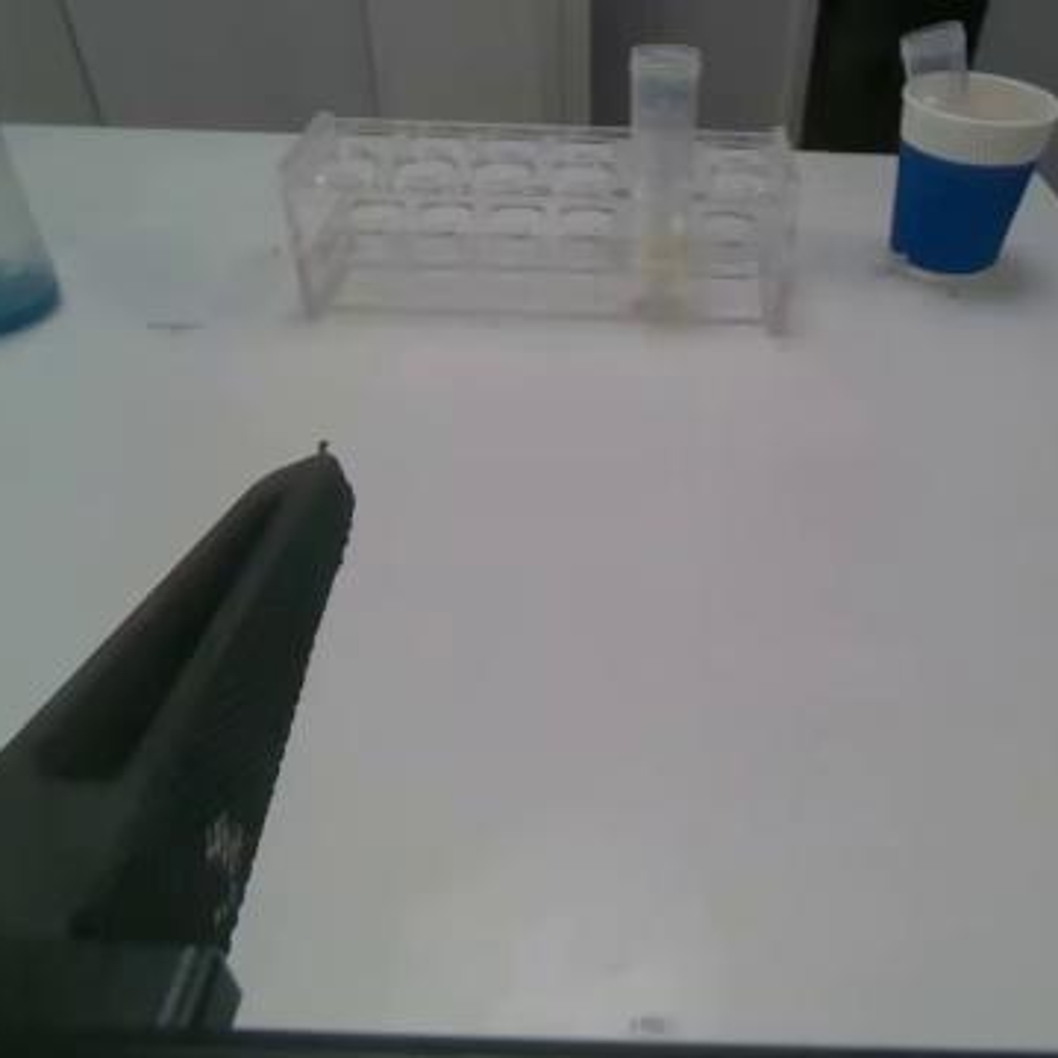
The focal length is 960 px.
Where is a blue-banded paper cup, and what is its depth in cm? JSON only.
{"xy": [977, 130], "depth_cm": 45.3}
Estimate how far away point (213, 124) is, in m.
1.35
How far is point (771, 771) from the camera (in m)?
0.29
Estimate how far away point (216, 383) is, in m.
0.43
